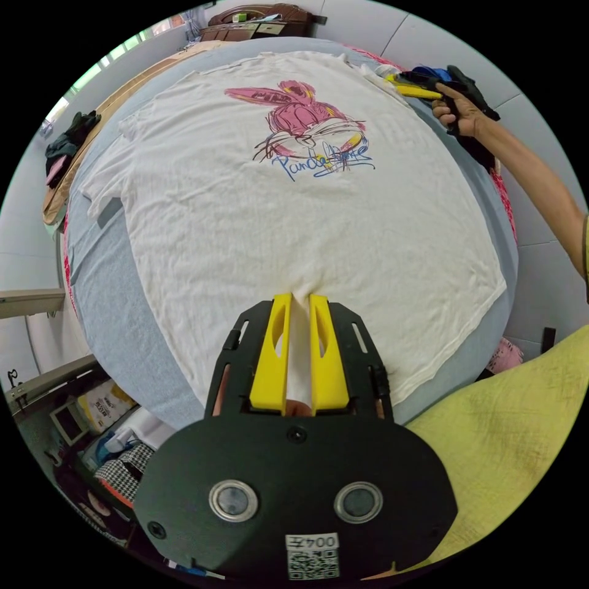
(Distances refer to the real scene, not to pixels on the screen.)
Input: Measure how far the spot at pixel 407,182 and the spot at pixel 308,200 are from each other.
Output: roughly 159 millimetres
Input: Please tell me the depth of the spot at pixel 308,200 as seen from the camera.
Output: roughly 174 millimetres
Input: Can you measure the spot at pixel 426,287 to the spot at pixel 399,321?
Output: roughly 65 millimetres
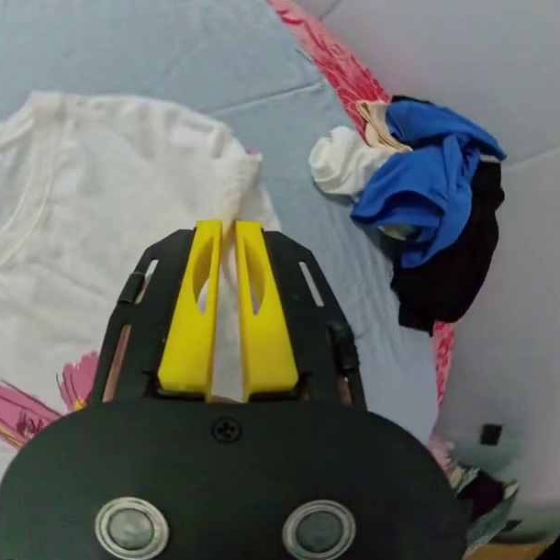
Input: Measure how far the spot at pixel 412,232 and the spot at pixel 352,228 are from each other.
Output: roughly 91 millimetres
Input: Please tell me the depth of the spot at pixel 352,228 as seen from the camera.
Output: roughly 354 millimetres
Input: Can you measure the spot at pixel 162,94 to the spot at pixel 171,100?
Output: roughly 12 millimetres
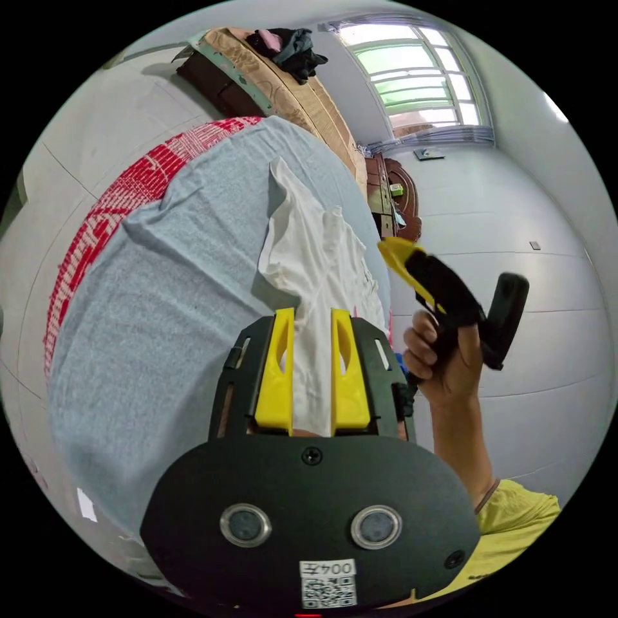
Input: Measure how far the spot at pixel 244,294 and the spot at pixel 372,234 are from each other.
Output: roughly 713 millimetres
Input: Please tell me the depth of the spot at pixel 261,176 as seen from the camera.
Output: roughly 182 millimetres
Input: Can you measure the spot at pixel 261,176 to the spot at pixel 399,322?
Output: roughly 1269 millimetres
